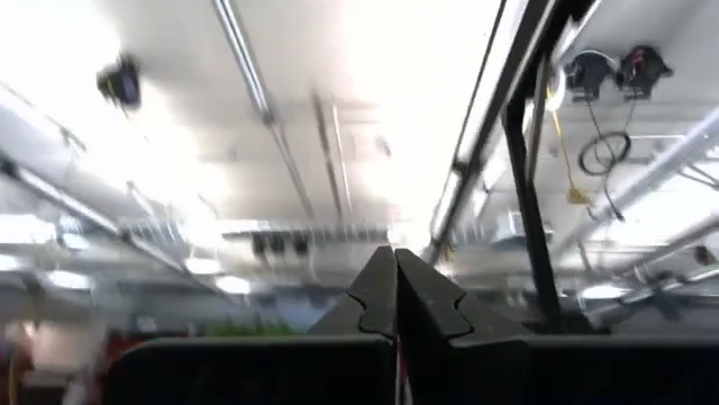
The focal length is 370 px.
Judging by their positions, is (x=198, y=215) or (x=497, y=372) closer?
(x=497, y=372)

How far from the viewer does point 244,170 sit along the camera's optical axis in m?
3.48

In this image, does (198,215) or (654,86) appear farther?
(198,215)

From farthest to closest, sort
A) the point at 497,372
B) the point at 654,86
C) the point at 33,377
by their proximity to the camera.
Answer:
the point at 33,377
the point at 654,86
the point at 497,372

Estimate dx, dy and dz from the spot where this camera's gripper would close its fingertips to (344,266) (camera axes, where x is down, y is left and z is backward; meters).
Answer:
(0.762, 0.242, -4.654)

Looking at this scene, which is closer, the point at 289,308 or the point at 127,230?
the point at 127,230

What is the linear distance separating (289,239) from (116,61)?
250.8 centimetres

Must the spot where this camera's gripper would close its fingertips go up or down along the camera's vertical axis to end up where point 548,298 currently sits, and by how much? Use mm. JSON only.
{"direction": "down", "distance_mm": 168}

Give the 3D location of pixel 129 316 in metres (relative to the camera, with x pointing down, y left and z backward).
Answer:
(1.560, 3.285, -5.100)

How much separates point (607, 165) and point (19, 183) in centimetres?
490.7

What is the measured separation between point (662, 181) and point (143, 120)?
4.07m

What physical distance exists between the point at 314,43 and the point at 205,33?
0.70m

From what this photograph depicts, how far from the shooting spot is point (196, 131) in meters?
3.08

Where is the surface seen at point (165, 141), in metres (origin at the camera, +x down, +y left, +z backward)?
(-0.576, 1.743, -3.213)

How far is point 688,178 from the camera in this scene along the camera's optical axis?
98.18 inches

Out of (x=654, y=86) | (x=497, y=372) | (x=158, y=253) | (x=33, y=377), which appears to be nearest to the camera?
(x=497, y=372)

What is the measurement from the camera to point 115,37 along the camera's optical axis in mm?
2357

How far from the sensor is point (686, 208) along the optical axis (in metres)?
2.87

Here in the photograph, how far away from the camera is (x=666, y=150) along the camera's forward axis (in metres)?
2.51

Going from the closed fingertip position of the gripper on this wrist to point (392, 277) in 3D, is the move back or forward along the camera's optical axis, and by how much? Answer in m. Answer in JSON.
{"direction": "back", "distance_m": 0.026}

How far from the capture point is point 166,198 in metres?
3.96

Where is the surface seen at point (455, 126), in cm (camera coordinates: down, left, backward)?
(-59.5, -69.9, -272.2)

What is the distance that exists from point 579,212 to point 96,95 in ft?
13.44

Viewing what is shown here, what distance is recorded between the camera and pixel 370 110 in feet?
8.81

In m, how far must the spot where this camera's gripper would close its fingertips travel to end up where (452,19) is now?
2.17

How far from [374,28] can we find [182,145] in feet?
6.90

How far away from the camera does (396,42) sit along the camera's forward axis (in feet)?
7.00
